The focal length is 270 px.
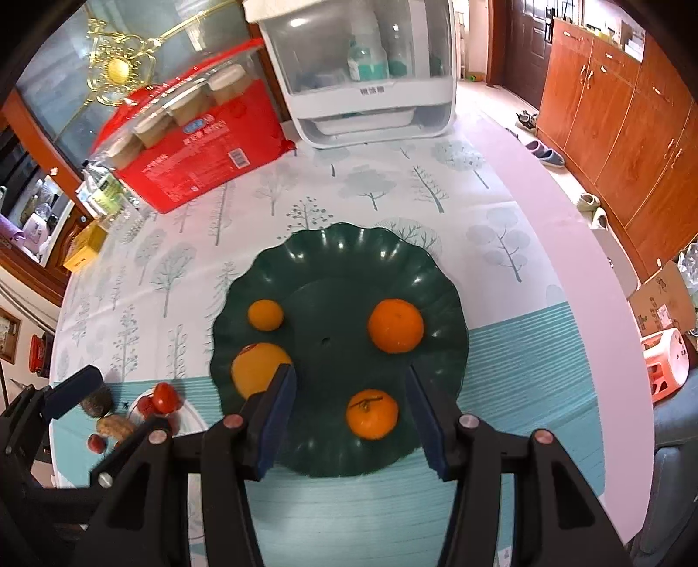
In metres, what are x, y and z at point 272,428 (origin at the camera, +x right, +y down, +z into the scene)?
(-0.026, 0.044, 0.080)

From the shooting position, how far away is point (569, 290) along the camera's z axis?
225 mm

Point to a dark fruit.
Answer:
[97,401]

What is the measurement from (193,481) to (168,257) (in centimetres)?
32.8

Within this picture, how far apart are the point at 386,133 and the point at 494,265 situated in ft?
0.889

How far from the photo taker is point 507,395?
0.200m

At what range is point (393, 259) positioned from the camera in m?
0.256

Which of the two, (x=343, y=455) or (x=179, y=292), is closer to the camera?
(x=343, y=455)

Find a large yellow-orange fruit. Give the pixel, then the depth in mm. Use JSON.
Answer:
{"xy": [258, 369], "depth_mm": 198}

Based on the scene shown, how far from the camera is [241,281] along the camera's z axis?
26.8 cm

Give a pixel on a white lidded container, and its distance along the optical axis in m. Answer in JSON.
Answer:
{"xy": [362, 74], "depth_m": 0.262}

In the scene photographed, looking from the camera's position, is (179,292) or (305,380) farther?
(179,292)

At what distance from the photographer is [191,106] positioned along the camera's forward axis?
25.1cm

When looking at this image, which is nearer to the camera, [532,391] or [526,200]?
[532,391]

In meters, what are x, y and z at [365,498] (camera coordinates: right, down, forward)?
(0.014, 0.173, 0.185)

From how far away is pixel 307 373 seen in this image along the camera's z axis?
9.21 inches

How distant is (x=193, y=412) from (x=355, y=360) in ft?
0.634

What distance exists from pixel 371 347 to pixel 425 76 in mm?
360

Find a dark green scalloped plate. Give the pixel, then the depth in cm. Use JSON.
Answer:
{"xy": [349, 257], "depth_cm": 27.0}

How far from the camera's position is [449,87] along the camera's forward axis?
267 millimetres

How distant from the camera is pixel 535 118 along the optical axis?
52.90 inches
